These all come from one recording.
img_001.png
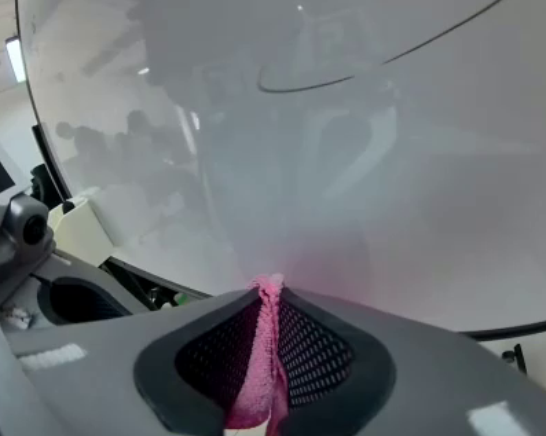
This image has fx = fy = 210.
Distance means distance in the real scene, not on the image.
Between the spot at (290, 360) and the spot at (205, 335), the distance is 4 cm.
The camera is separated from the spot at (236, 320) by 7 cm.
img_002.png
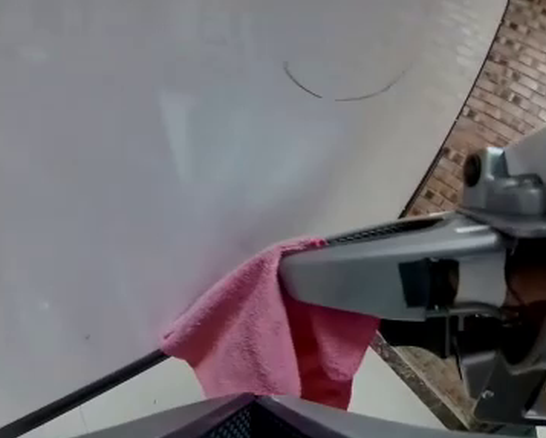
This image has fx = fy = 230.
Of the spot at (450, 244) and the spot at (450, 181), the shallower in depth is the spot at (450, 244).
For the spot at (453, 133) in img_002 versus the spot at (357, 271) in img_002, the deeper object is the spot at (453, 133) in img_002.
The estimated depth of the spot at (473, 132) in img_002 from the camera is 97 cm.
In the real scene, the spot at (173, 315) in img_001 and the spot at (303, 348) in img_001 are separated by 5 cm, point to point.
